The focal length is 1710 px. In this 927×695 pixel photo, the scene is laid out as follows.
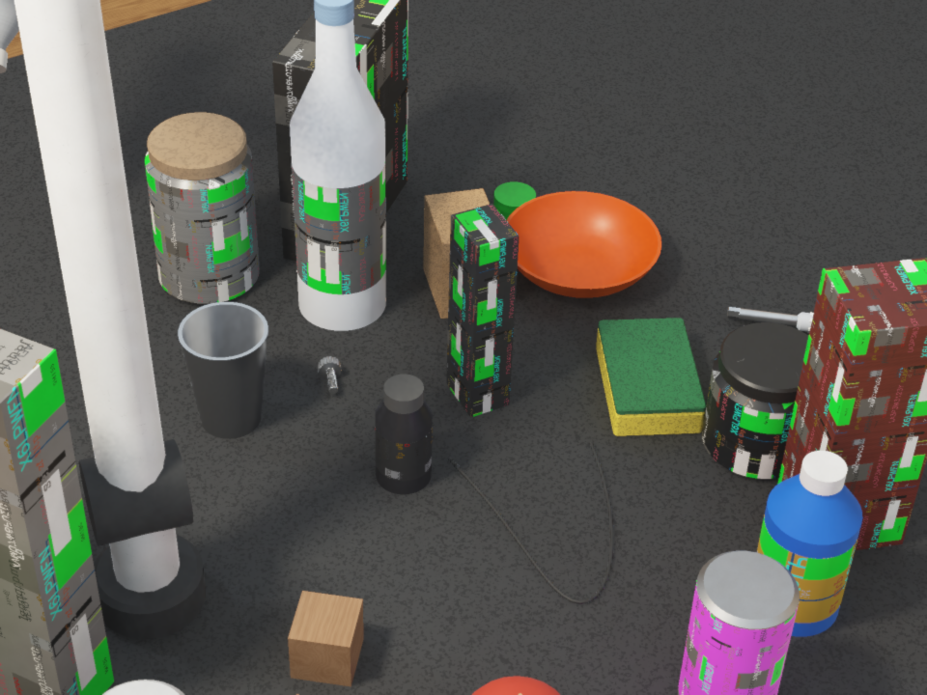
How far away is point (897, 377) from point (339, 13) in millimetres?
490

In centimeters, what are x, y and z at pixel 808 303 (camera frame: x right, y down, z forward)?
(30.4, -3.9, 150.7)

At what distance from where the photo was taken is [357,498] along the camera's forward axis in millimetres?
1316

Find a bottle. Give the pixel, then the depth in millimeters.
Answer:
[403,436], 1279 millimeters

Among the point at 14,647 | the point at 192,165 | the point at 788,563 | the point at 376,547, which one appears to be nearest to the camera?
the point at 14,647

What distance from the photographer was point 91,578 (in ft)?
3.62

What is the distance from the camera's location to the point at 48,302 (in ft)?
4.86

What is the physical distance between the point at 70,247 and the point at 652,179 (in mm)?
753

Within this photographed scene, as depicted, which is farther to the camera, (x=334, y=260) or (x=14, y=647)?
(x=334, y=260)

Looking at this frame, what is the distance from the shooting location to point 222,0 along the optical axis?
1876 millimetres

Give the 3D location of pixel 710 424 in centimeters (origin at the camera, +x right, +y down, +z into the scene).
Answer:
(19.3, 6.0, 134.0)

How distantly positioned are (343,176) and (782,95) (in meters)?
0.60

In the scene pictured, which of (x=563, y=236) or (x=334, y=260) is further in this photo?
(x=563, y=236)

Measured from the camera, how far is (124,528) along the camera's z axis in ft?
3.73

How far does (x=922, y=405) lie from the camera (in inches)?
47.04

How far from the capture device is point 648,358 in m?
1.40

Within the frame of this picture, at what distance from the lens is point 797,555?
1.17m

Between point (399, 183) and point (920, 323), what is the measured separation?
60.6 cm
